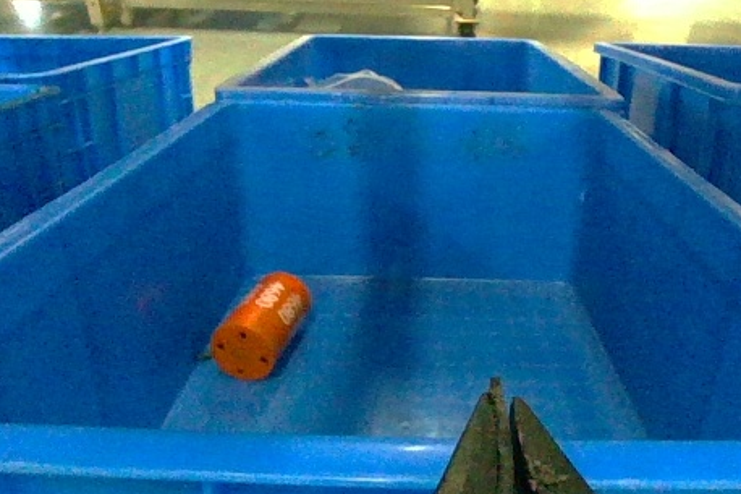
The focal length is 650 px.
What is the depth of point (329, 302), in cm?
54.1
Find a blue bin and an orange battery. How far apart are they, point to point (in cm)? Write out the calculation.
Blue bin: pixel (699, 99), depth ≈ 63.1 cm
Orange battery: pixel (251, 339), depth ≈ 42.6 cm
Gap in the image plane ≈ 43.5 cm
Depth gap = 63.1 - 42.6 = 20.5 cm
Straight-line distance = √(gap in the image plane² + depth gap²) = √(43.5² + 20.5²) = 48.1 cm
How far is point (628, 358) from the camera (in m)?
0.426
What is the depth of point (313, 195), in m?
0.548
